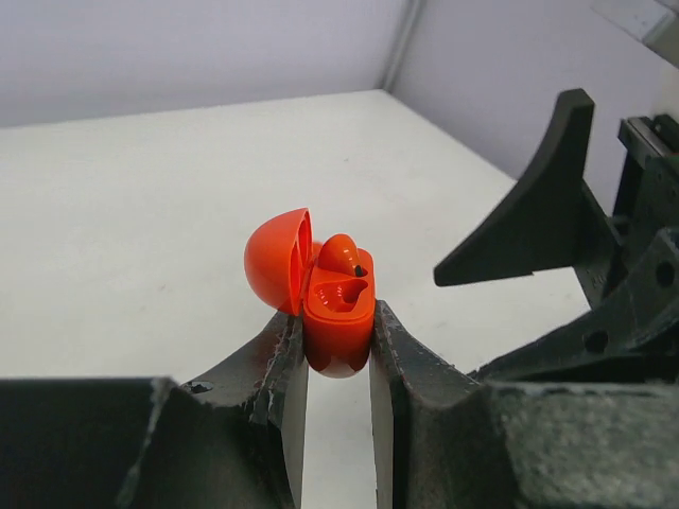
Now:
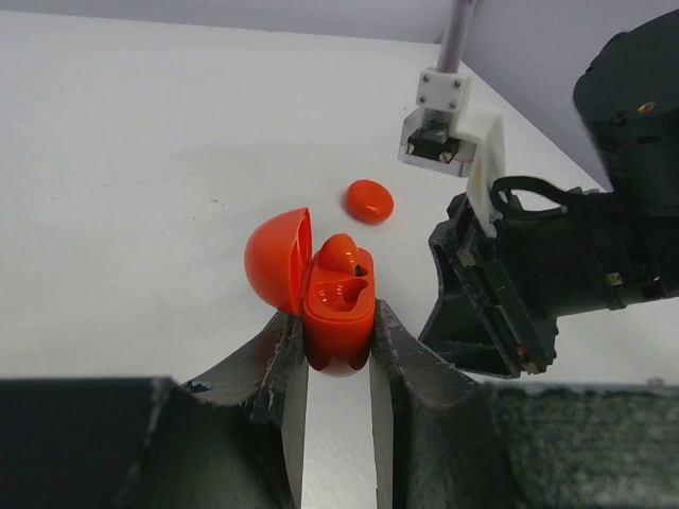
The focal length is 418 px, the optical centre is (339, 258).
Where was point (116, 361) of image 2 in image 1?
hidden
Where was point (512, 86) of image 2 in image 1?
[449, 118]
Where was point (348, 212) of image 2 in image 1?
hidden
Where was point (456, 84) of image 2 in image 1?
moved
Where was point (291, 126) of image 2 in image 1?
[232, 199]
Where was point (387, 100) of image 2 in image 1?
[327, 154]
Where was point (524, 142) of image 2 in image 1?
[466, 171]
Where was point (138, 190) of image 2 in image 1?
[83, 292]
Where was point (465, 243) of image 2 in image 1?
moved
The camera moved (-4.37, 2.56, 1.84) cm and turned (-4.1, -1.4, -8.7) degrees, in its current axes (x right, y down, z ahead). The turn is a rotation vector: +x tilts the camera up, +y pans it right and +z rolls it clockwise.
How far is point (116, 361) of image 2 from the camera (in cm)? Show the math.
Match in image 1: hidden, so can't triangulate
Depth ≈ 24.6 cm
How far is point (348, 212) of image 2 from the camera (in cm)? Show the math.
Match in image 1: hidden, so can't triangulate
Depth ≈ 40.5 cm
